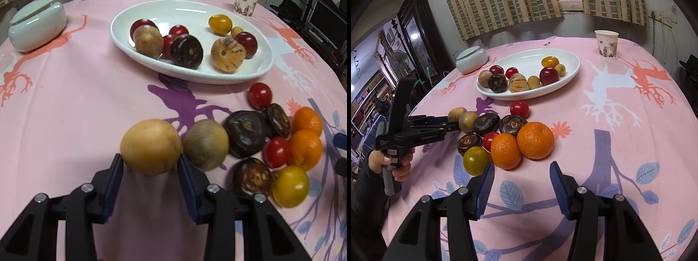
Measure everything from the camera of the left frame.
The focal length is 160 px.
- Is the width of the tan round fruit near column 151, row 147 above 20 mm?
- Yes.
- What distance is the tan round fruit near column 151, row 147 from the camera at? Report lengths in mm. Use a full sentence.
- Along the camera's viewing axis, the tan round fruit near column 151, row 147 is 105 mm out.
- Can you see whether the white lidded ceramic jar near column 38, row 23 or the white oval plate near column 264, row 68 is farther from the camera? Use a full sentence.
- As for the white lidded ceramic jar near column 38, row 23 and the white oval plate near column 264, row 68, the farther away is the white lidded ceramic jar.
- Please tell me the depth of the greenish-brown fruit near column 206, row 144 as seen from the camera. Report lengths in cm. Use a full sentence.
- The estimated depth of the greenish-brown fruit near column 206, row 144 from the camera is 10.9 cm.
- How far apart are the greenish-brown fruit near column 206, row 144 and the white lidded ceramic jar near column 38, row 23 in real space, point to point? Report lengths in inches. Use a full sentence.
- distance from the greenish-brown fruit near column 206, row 144 to the white lidded ceramic jar near column 38, row 23 is roughly 13.0 in
